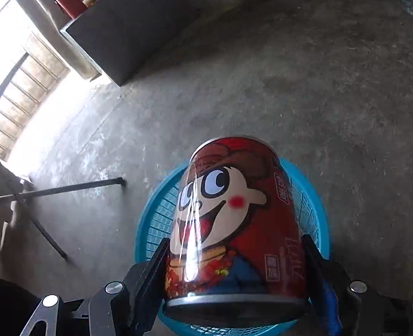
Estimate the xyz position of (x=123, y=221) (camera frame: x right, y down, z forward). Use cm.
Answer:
(-23.0, 14.3, 60.6)

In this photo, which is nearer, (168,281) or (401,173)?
(168,281)

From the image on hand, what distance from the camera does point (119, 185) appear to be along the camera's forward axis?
67.6 centimetres

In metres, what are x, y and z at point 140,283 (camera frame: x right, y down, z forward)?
(-0.025, 0.042, 0.077)

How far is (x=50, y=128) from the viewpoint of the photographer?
4.051ft

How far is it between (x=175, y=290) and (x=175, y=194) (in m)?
0.26

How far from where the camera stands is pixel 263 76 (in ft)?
2.05

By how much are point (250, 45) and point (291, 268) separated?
0.80 meters

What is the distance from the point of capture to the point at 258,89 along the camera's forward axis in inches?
23.82

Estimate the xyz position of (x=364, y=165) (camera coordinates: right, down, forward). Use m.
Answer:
(0.318, -0.009, 0.398)

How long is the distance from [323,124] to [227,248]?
495 millimetres

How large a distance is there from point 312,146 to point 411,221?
0.27 metres

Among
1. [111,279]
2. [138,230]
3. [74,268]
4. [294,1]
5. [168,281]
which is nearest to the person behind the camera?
[168,281]

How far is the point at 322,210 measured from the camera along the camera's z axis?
216 millimetres

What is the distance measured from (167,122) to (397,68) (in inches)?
27.39

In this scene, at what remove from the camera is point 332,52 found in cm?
56.3

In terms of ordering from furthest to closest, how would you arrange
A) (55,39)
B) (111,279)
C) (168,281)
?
(55,39), (111,279), (168,281)

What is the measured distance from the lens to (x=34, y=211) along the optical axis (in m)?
0.91

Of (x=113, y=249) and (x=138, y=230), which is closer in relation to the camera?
(x=138, y=230)

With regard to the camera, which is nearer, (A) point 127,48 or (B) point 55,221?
(B) point 55,221

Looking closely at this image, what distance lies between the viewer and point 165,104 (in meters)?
0.75

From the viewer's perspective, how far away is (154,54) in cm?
97.9

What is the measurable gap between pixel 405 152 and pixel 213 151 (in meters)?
0.48
